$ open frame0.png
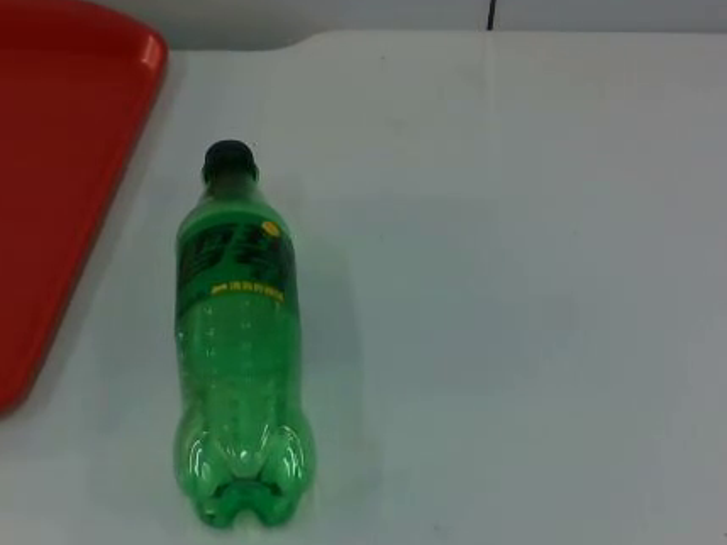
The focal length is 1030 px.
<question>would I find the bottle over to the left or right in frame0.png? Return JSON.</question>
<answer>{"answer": "left"}</answer>
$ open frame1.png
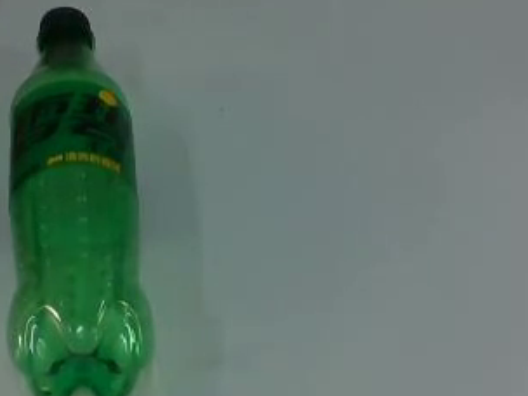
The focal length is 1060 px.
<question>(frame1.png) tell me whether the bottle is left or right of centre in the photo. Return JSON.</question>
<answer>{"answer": "left"}</answer>
